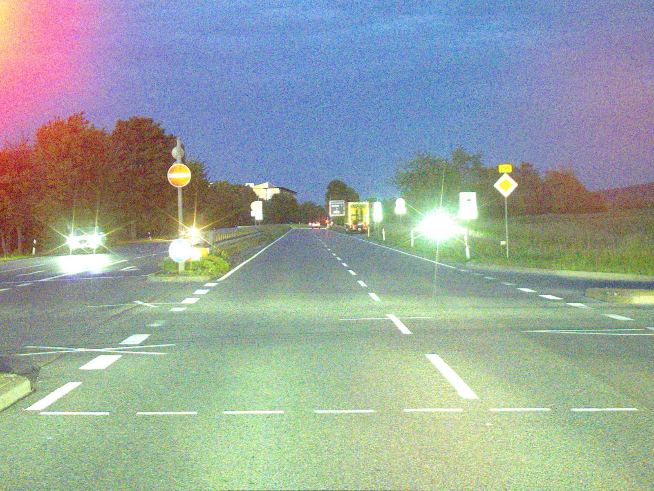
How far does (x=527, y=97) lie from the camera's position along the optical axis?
153ft

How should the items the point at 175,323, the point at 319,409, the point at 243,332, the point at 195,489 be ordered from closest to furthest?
the point at 195,489, the point at 319,409, the point at 243,332, the point at 175,323

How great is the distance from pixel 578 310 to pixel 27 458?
16547 millimetres

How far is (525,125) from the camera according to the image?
154 ft

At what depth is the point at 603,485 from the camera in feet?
26.8

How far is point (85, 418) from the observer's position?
10.9m

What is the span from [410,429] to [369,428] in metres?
0.30

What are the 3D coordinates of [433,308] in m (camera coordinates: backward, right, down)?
(-24.75, 1.87, 1.11)

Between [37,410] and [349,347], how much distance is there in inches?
252

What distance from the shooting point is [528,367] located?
48.5ft

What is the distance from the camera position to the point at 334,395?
12432mm

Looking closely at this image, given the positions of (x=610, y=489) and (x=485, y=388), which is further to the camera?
(x=485, y=388)

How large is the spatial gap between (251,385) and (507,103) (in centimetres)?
3487

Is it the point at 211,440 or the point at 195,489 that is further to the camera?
the point at 211,440

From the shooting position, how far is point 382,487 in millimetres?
8086

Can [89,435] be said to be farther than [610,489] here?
Yes

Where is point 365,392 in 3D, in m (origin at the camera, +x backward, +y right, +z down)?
(-12.62, 0.35, 1.31)

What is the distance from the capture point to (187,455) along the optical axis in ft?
30.4

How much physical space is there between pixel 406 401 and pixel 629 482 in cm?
404

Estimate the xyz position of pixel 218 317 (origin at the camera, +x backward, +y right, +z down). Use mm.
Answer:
(-22238, -1727, 1140)

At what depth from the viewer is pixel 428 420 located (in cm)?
1078

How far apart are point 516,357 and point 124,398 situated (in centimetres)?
547

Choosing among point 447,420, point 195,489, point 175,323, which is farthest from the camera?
point 175,323
